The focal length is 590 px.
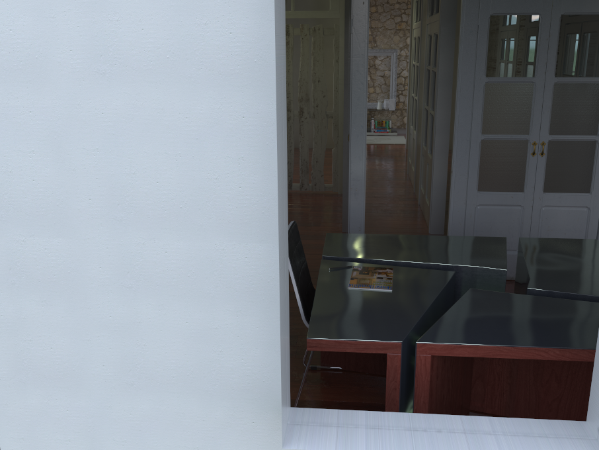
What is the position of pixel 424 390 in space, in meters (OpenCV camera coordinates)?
(0.53, 0.70, 2.49)

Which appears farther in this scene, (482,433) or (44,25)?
(482,433)

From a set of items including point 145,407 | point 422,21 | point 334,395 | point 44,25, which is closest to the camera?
point 44,25

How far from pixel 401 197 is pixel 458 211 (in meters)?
2.77

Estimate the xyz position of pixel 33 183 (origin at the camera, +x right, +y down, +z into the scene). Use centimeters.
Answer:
(-82, -13, 182)

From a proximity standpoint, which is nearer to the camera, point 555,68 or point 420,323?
point 420,323

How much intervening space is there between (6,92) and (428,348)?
1.80 metres

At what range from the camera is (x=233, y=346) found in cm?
192

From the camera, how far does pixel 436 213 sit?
19.2ft

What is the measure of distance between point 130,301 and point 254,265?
0.43 metres

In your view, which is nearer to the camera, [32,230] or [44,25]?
[44,25]

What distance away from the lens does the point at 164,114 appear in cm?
172

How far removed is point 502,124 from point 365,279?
210cm

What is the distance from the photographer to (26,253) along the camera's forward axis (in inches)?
74.7

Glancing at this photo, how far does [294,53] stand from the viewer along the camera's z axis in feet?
34.7

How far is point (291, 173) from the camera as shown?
7.61 m

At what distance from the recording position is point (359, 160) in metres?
4.58

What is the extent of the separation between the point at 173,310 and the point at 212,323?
0.13 metres

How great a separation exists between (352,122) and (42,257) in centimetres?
302

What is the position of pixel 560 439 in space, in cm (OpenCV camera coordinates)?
(79, 65, 179)

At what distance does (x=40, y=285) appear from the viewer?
192 centimetres

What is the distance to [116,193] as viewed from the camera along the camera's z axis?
5.93ft

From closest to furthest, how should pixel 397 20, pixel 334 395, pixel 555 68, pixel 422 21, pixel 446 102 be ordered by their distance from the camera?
pixel 334 395
pixel 555 68
pixel 446 102
pixel 422 21
pixel 397 20
